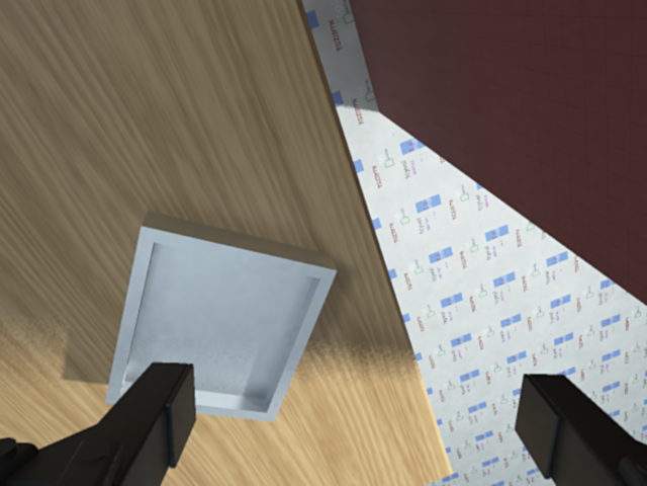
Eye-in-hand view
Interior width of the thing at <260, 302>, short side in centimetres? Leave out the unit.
6.1
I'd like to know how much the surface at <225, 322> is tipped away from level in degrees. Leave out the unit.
0
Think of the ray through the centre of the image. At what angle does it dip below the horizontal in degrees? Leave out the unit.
61
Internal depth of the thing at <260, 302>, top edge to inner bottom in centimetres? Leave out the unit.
0.8
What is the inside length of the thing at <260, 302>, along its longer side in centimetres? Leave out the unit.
7.1
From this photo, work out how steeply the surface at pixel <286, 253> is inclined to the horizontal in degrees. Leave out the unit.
89
